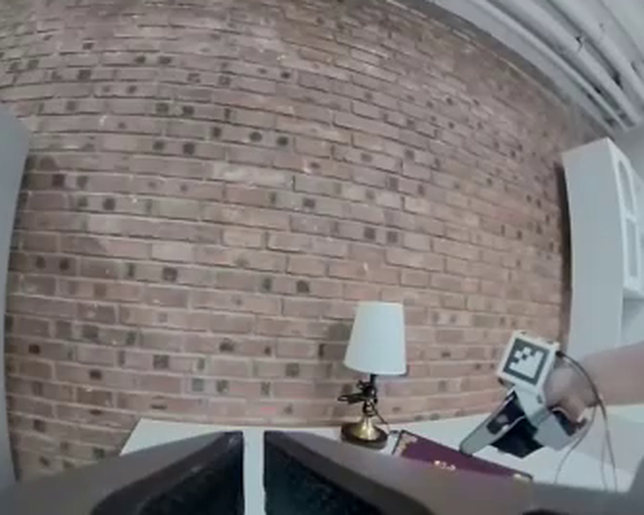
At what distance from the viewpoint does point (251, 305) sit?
74.0 centimetres

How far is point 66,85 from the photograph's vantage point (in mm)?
589

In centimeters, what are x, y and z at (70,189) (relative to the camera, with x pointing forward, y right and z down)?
(58.1, -65.2, -20.0)

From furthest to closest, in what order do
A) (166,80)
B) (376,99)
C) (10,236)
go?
(376,99) > (166,80) > (10,236)

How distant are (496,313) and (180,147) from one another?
1222 mm

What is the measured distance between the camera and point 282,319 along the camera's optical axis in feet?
2.518

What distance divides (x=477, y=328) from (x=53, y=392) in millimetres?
1378

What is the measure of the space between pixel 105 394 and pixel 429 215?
1.118 metres

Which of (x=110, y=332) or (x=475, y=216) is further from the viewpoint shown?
(x=475, y=216)

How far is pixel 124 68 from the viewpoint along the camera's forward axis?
0.660 m

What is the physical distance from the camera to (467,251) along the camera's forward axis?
103.7 centimetres

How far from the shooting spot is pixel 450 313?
98.4 cm

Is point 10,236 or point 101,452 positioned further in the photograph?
point 101,452

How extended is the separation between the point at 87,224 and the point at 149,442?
578 mm

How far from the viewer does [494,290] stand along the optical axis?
3.538ft

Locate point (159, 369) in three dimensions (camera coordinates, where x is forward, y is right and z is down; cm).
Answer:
(62.9, -41.0, 28.9)

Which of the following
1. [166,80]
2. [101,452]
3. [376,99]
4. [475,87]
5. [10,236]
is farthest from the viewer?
[475,87]

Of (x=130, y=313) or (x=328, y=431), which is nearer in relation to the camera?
(x=130, y=313)

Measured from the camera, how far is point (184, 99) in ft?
2.365

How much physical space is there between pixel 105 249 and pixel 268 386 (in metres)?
0.577

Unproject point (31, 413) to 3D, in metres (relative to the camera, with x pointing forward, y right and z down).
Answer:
(0.466, -0.767, 0.426)

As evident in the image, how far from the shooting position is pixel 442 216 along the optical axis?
1.005 m

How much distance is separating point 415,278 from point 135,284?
0.825 m
